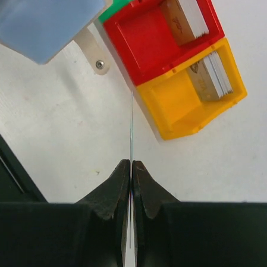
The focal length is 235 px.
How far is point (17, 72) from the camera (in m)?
0.39
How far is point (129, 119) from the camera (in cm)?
46.3
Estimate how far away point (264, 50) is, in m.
0.55
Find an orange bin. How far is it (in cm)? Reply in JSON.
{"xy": [175, 110], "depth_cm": 48.8}
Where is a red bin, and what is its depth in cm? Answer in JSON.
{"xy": [148, 38], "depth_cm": 44.9}
